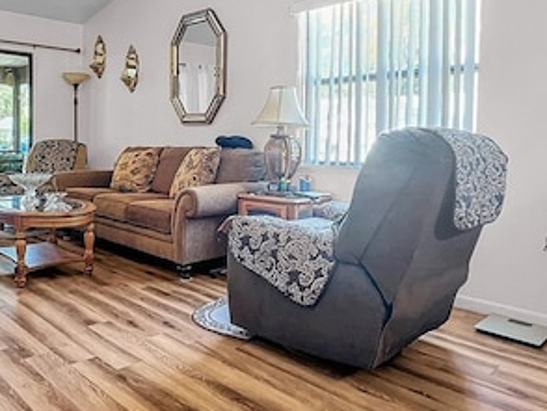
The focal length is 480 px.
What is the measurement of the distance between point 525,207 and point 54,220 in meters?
2.84

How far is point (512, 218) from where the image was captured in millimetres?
2903

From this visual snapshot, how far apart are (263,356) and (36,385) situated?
0.96 m

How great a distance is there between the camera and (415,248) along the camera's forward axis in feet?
6.21

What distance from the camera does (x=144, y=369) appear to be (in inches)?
82.1

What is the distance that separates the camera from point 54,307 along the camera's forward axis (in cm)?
272

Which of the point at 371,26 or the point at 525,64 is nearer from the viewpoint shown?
the point at 525,64

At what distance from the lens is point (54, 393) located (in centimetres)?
184

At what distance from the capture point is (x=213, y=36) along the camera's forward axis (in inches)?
169

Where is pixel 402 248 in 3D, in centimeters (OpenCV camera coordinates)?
(46, 14, 189)

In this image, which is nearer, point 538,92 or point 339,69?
point 538,92

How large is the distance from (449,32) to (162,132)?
3.00 m

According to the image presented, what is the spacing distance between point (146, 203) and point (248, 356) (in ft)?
5.79

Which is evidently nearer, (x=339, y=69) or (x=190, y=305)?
(x=190, y=305)

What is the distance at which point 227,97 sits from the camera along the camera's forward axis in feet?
14.1

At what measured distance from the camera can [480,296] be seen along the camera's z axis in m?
3.07

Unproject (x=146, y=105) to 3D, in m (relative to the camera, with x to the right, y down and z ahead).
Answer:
(-1.43, -1.12, 5.13)

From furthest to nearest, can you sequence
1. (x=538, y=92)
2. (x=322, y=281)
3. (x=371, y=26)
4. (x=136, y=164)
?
(x=136, y=164)
(x=371, y=26)
(x=538, y=92)
(x=322, y=281)

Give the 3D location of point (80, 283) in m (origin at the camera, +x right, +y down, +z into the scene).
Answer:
(-1.31, 0.51, 3.19)

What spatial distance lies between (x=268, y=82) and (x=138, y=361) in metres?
2.53

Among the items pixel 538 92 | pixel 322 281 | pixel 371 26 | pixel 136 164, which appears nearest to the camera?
pixel 322 281

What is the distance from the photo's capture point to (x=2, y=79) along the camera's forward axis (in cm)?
550

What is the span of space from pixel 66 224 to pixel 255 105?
1831mm
